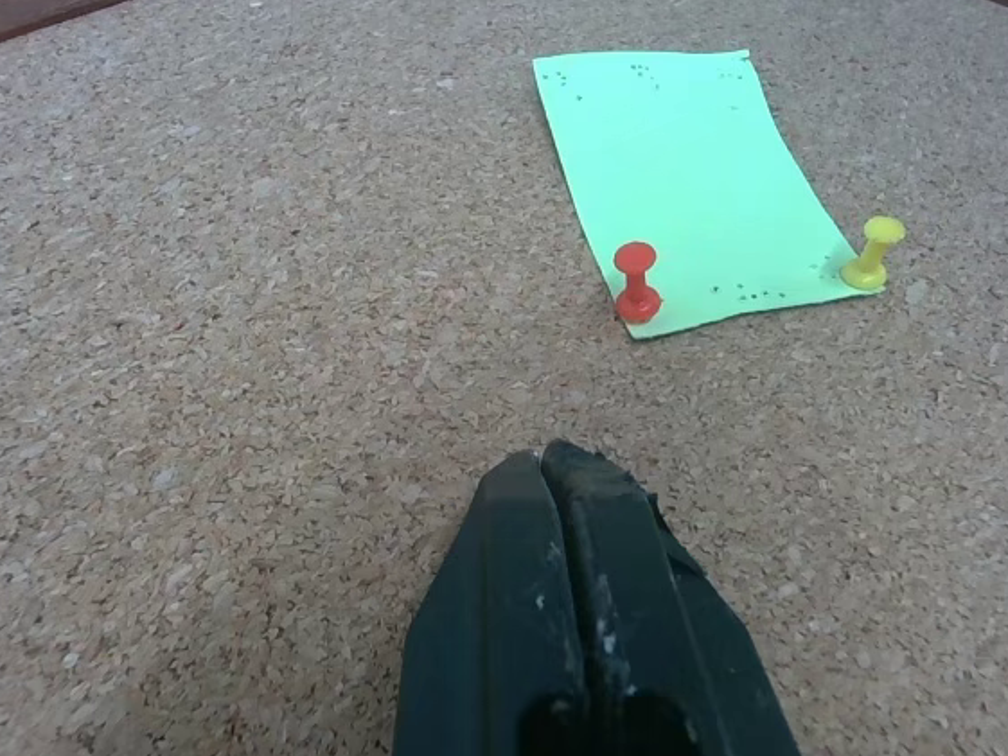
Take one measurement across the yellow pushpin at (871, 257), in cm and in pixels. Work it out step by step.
Real span ≈ 1.3 cm
Edge pixels: (857, 287), (892, 218)
Span in pixels = √((892 − 857)² + (287 − 218)²) = 77 px
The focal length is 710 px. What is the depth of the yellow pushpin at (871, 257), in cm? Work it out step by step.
Distance = focal length × real span / span in pixels = 710 × 1.3 / 77 = 12.0 cm
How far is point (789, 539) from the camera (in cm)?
10.3
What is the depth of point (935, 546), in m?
0.104
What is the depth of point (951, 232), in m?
0.147
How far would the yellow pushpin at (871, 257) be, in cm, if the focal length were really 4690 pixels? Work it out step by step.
Distance = focal length × real span / span in pixels = 4690 × 1.3 / 77 = 79.2 cm
